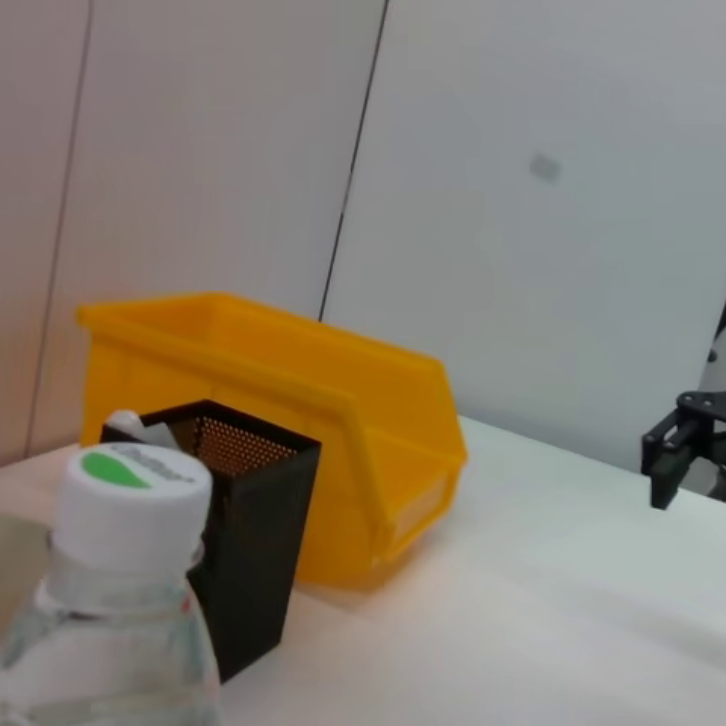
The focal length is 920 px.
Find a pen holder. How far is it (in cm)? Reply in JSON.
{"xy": [247, 537], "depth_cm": 40.5}
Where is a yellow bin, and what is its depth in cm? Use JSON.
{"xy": [384, 498], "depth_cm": 49.1}
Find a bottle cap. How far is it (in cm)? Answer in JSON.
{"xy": [132, 513], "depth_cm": 18.9}
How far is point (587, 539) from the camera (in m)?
0.700
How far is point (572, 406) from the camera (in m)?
0.935
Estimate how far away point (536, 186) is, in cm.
90.3
